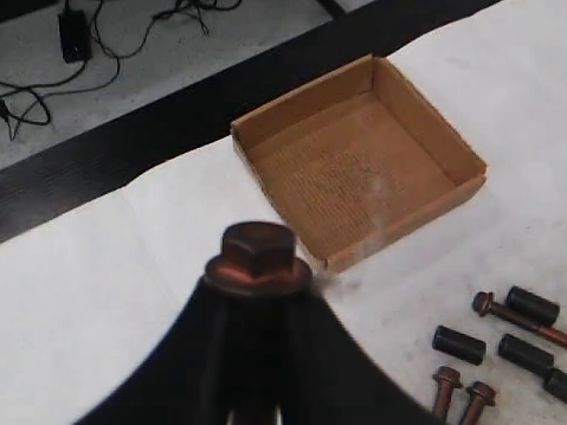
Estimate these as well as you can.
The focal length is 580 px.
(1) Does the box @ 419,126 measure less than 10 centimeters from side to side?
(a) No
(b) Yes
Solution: a
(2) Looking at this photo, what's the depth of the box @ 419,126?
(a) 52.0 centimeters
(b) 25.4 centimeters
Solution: a
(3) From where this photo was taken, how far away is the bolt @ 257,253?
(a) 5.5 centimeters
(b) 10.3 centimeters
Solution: b
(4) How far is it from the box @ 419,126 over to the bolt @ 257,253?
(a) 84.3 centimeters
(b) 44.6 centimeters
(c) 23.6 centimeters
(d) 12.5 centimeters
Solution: b
